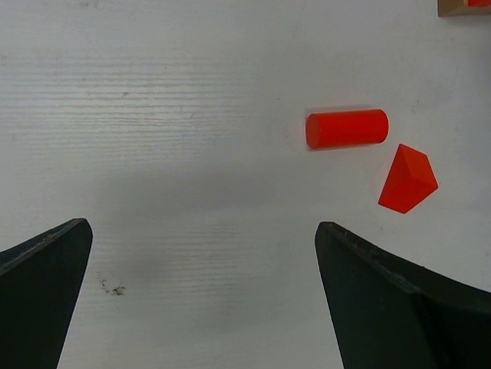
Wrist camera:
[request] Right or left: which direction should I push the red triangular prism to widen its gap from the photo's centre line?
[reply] Right
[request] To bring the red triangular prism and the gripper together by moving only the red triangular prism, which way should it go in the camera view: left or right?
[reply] Left
